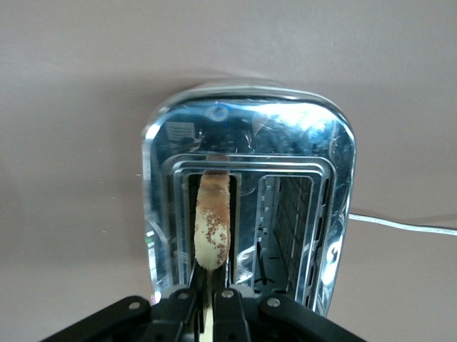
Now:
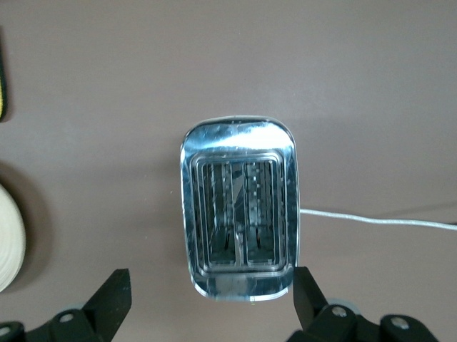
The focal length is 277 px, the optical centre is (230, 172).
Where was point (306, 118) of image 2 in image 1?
[344, 83]
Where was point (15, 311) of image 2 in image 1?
out of view
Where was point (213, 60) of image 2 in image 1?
out of view
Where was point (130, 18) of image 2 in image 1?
out of view
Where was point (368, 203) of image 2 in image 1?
[403, 205]
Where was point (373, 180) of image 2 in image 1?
[417, 177]
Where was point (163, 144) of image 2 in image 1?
[127, 105]
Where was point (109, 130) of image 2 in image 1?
[40, 76]
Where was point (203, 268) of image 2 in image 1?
hidden
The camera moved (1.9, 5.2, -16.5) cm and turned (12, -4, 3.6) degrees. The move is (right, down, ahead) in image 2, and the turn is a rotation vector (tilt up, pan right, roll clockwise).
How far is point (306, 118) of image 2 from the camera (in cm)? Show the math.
Same point in image 1: (344, 83)
Lens distortion: small
With the camera's turn undone = (344, 83) rotated by (-12, 4, -3.6) degrees = (357, 135)
Disparity in x = 357 - 306 = 51 px
Pixels from centre = 357 - 230 = 127 px
Depth = (focal length * move right - pixels from centre * move ahead) / disparity = (277 * 1.9 - 127 * (-16.5)) / 51 = (526.3 - (-2095.5)) / 51 = 2621.8 / 51 = 51.4 cm
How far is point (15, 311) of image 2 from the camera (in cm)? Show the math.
Same point in image 1: out of view, so can't triangulate
Estimated depth ~ 60.5 cm
